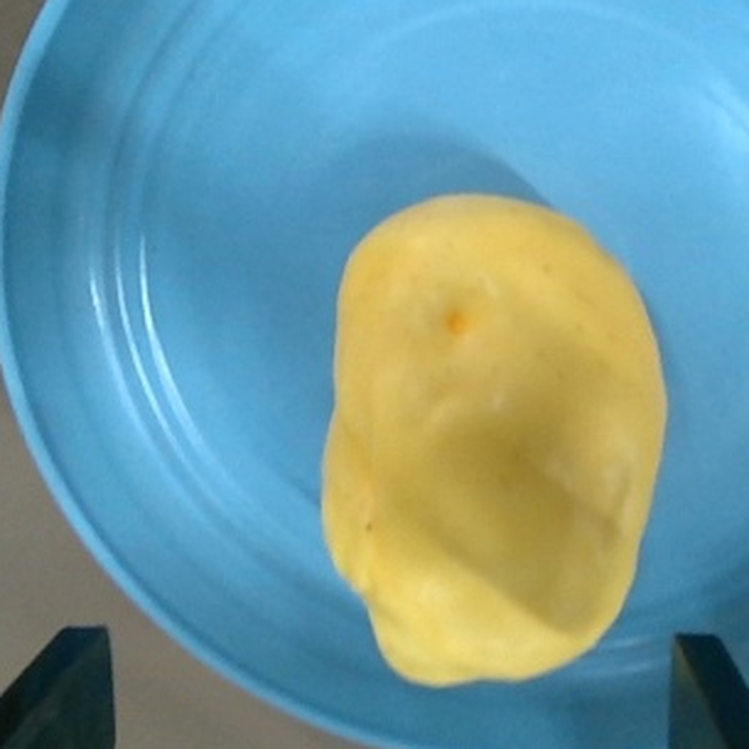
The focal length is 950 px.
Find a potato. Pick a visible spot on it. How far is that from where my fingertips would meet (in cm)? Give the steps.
Where the fingertips would meet: pixel (400, 654), depth ≈ 16.4 cm
Potato: pixel (494, 440), depth ≈ 15.0 cm
Forward = object depth − fingertip depth = 15.0 − 16.4 = -1.4 cm
Right of the fingertips ≈ 1.6 cm
Down from the fingertips ≈ -3.9 cm
Straight-line distance = √(forward² + right² + down²) = √((-1.4)² + 1.6² + (-3.9)²) = 4.4 cm
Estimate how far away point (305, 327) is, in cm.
18.9
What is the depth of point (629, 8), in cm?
16.6
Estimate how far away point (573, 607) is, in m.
0.159
